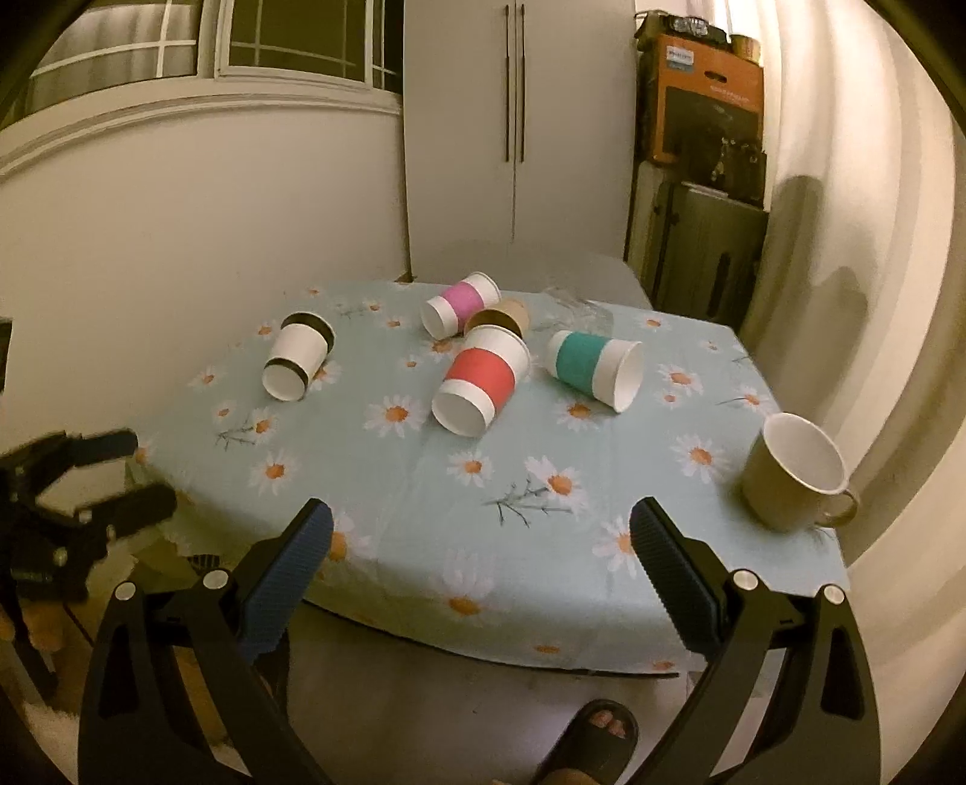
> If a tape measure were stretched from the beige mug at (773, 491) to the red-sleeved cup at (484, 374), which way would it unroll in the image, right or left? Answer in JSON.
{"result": "left"}
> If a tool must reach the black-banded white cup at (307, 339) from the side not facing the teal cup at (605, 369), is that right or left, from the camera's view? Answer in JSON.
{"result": "left"}
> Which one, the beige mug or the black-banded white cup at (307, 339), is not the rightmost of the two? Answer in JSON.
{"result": "the black-banded white cup"}
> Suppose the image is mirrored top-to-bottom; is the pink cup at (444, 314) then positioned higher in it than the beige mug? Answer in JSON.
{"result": "no"}
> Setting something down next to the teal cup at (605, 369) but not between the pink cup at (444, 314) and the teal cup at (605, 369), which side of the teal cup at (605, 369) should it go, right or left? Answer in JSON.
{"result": "right"}
